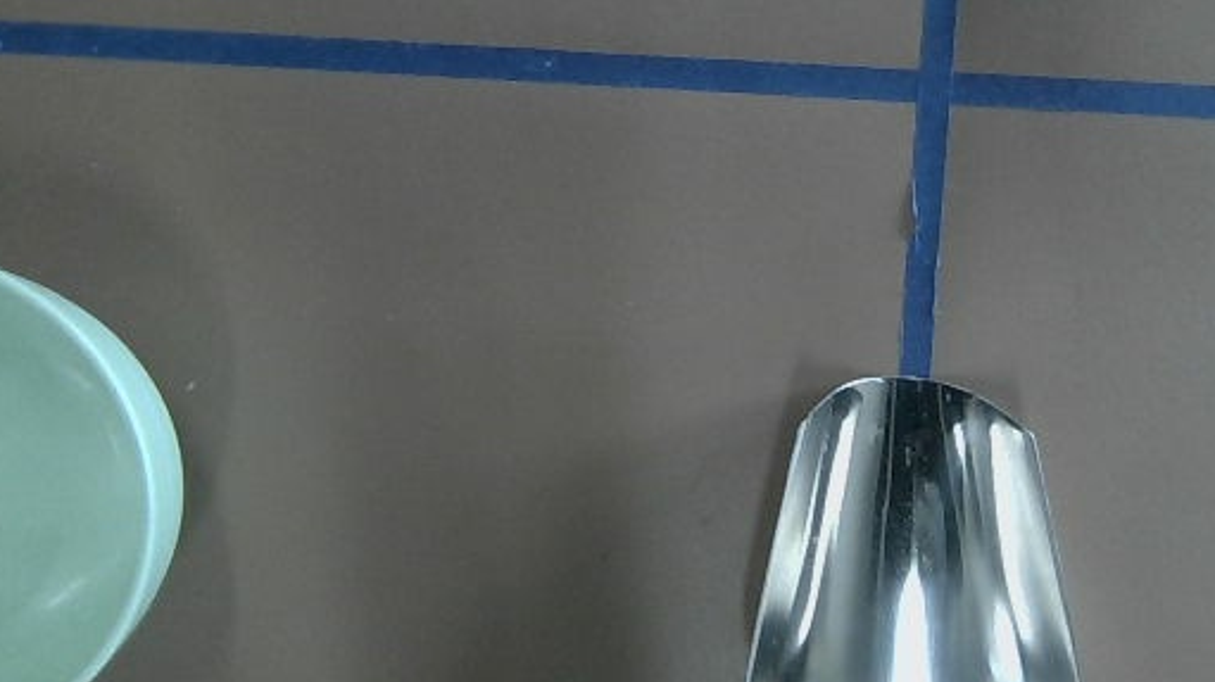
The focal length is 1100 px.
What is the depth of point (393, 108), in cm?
33.5
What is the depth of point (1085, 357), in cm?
33.7
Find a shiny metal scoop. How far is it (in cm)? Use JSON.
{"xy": [916, 673], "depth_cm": 31.7}
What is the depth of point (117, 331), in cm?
34.1
